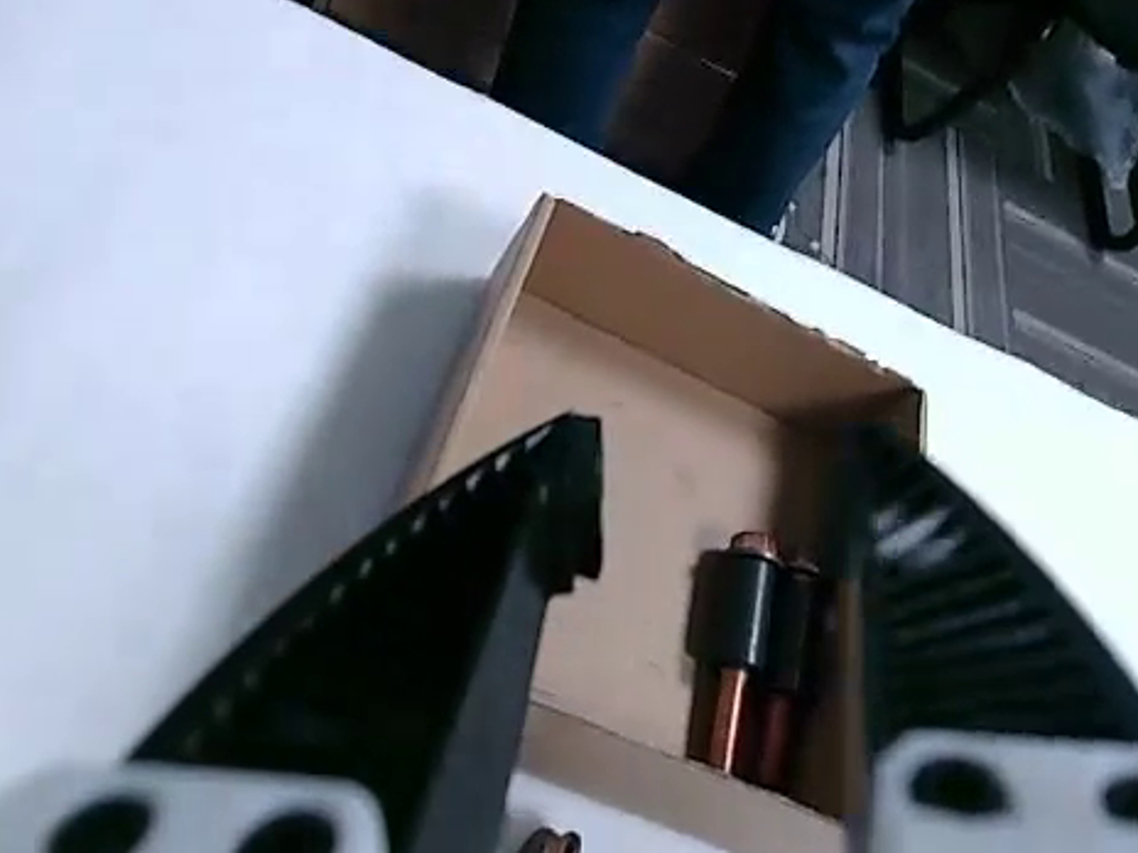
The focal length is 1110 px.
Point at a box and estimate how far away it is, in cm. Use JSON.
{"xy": [724, 400], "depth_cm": 42.6}
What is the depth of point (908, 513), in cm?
10.4
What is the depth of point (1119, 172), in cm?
217.9
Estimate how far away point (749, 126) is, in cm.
125.0
